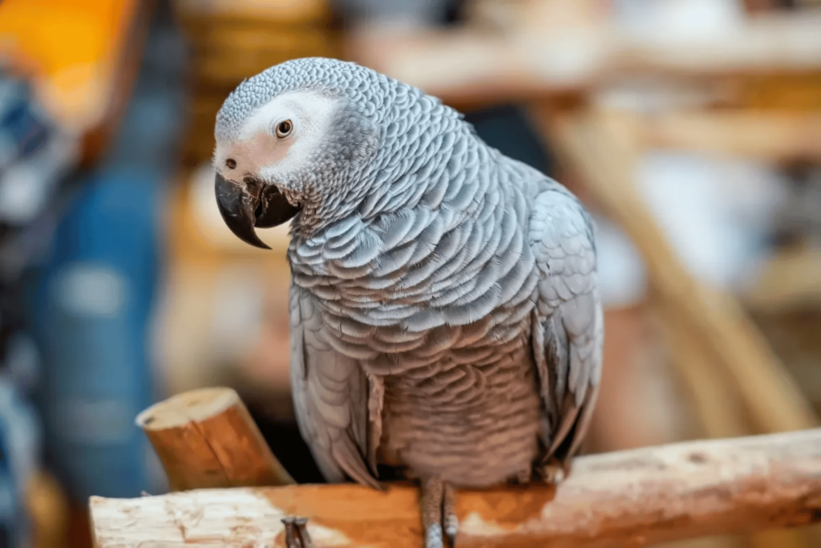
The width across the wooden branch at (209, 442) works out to 4.6 cm.
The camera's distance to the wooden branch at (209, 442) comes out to 40.4 cm.
